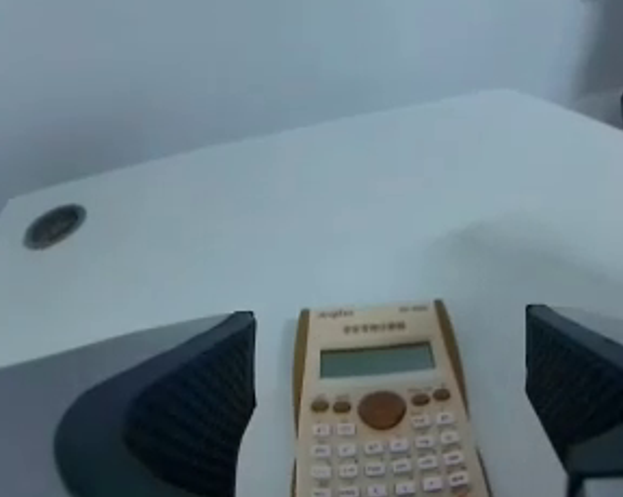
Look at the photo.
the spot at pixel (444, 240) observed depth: 0.26 metres
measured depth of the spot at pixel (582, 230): 0.24 metres
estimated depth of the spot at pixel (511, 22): 0.50 metres
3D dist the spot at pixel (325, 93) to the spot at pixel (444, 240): 0.36 metres
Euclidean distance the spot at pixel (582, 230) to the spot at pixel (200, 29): 0.53 metres
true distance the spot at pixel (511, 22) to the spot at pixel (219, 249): 0.72 metres
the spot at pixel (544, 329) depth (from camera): 0.07 metres
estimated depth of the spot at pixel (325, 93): 0.50 metres
